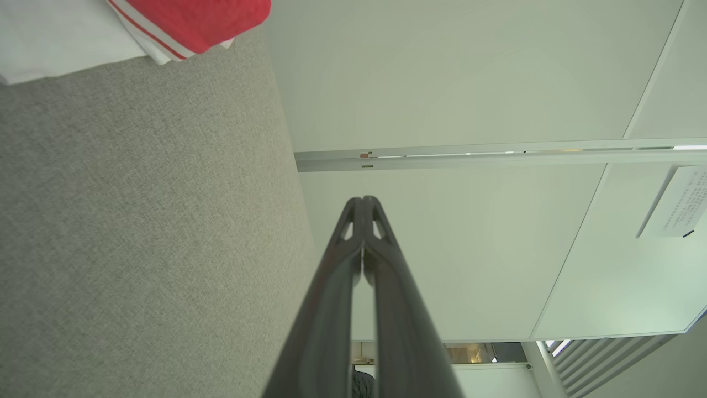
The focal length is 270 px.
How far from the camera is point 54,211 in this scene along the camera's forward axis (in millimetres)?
121

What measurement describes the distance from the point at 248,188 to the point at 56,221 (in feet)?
0.570

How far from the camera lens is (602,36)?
58.4cm

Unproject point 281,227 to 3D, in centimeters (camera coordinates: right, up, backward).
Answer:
(-10.1, -5.3, -38.6)

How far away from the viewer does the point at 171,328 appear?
0.190 m

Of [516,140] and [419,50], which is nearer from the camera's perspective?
[419,50]

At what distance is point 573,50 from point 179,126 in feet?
2.670

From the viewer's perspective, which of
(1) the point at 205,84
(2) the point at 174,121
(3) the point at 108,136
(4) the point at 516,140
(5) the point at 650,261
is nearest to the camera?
(3) the point at 108,136

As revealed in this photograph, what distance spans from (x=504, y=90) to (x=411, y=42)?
0.871ft

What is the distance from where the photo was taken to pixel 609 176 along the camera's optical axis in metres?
0.746

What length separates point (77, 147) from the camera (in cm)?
13.0

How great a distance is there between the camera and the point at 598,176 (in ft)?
2.509

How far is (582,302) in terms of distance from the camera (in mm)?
1018

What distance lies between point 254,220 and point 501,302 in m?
1.121

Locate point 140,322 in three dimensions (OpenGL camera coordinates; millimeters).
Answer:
(-136, -85, -167)

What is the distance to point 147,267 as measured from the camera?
17.2 centimetres

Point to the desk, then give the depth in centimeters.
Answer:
[138, 221], 16.5 centimeters

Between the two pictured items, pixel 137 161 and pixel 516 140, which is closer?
pixel 137 161
